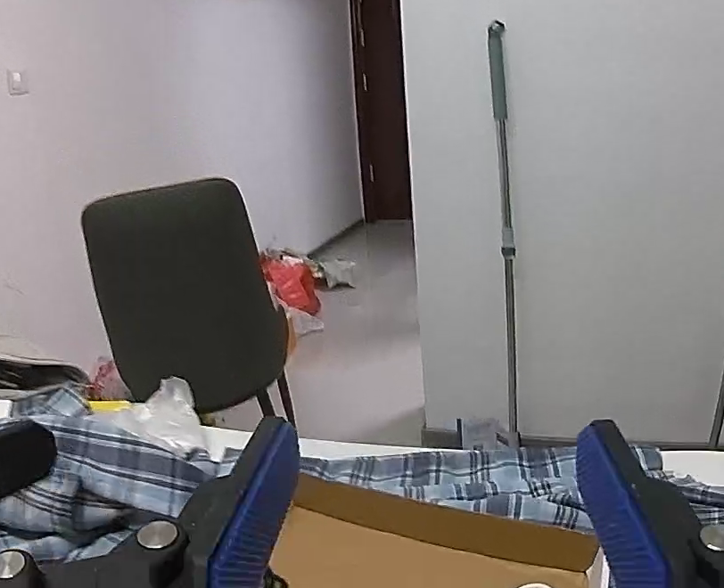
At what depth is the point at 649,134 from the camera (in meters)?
1.113

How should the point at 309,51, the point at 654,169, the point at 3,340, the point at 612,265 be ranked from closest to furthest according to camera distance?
the point at 3,340, the point at 654,169, the point at 612,265, the point at 309,51

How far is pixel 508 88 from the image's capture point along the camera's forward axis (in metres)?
1.208

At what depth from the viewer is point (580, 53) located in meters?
1.112

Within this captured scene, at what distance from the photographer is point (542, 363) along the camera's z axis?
1.409m

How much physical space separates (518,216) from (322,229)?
8.344 feet

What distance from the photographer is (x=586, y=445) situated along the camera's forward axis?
10.8 centimetres

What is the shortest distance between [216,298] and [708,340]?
1.203m

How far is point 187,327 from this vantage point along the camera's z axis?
1.119m

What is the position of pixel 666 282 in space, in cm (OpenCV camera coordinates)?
(74.9, -2.6, 120.8)

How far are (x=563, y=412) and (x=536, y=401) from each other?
87 mm

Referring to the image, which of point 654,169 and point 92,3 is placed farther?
point 92,3

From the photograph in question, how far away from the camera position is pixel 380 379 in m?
2.134

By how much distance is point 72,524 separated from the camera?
35.0 cm

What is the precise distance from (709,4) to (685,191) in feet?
1.535

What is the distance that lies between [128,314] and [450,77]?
0.919 metres

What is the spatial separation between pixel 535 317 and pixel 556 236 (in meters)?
0.224

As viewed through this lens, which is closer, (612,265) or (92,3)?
(612,265)

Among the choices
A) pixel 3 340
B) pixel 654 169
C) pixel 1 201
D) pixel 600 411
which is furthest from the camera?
pixel 1 201

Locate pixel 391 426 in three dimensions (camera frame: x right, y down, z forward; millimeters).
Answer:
(96, 450, 1829)

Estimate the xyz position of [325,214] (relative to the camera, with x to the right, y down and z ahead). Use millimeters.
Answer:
(-254, -549, 3765)

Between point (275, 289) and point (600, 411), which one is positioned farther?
point (275, 289)

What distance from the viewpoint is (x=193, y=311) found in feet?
3.641
